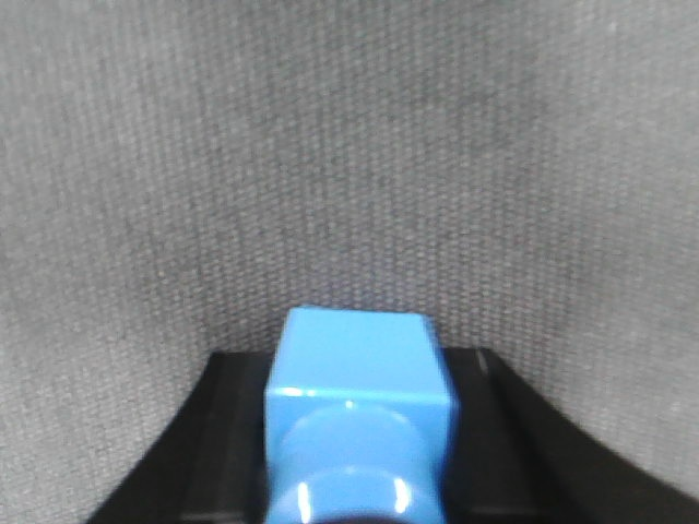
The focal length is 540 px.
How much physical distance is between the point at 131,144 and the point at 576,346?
9.8 centimetres

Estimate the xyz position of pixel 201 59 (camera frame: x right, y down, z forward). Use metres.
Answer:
(-0.026, -0.033, 0.098)

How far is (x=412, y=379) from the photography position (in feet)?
0.275

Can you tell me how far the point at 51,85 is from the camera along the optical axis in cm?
9.7

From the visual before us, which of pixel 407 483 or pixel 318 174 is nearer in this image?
pixel 407 483

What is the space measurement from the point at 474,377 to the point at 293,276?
0.129ft

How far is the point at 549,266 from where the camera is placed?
0.360 feet

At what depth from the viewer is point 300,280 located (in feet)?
0.352

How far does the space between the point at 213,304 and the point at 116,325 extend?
2.3cm

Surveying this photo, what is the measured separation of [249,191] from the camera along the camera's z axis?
0.342 ft

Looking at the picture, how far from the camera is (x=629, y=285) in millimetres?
108

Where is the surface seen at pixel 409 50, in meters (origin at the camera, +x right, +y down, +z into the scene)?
(0.011, -0.035, 0.097)

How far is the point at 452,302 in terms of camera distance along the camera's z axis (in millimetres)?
114

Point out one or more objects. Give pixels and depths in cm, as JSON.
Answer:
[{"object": "woven dark grey conveyor belt", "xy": [350, 165], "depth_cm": 10.6}, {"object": "glossy blue plastic block", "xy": [356, 421], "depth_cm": 7.7}]

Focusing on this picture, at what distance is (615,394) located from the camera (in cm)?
12.0

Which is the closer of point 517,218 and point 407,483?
point 407,483

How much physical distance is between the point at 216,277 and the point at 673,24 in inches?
3.75
